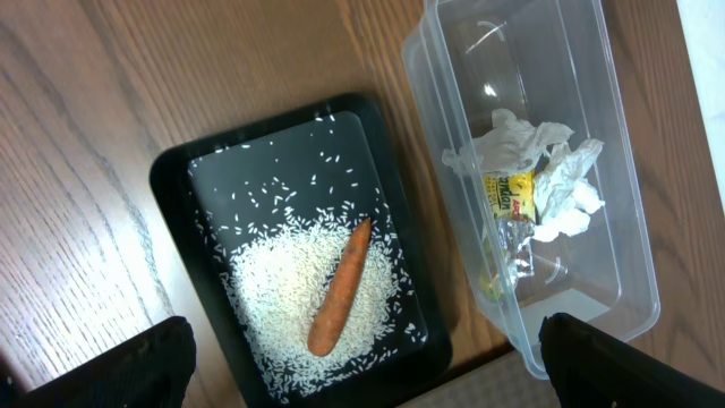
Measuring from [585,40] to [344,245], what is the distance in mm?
263

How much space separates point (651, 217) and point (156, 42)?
0.545 meters

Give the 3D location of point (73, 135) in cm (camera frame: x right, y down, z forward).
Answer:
(-23.7, -5.6, 29.6)

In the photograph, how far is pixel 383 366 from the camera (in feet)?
1.227

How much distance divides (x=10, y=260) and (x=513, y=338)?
16.53 inches

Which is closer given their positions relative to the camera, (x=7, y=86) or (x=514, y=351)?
(x=7, y=86)

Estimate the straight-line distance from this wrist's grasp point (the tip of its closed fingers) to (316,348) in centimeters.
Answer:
25.8

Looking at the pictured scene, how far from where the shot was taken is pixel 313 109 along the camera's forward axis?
321 mm

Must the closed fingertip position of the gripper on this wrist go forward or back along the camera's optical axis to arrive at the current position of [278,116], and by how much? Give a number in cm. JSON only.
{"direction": "forward", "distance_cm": 21.6}

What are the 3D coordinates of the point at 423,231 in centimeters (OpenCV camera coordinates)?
(5.8, 2.7, 36.8)

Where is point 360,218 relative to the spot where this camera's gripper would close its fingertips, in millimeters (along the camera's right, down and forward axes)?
(-3, -21, 255)

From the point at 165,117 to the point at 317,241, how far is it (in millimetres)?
168

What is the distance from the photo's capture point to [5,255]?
11.70 inches

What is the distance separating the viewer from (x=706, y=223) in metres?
0.445

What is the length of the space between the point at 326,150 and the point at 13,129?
0.814ft

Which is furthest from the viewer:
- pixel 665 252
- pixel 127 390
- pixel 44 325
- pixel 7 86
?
pixel 665 252

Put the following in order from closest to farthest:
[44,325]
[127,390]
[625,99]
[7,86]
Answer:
[127,390]
[7,86]
[44,325]
[625,99]

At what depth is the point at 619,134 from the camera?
288mm

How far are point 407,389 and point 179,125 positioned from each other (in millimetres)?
320

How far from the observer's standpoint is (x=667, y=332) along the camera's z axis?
17.83 inches

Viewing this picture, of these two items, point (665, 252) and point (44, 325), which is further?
point (665, 252)

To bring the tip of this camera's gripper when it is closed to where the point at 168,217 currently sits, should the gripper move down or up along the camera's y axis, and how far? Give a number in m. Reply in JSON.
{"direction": "up", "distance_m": 0.024}

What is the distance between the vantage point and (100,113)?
0.298 m

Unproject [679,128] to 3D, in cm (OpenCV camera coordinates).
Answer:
(36.3, -8.8, 42.0)

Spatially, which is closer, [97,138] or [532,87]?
[97,138]

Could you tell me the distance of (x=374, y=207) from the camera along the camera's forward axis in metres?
0.352

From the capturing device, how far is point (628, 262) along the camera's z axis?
1.072ft
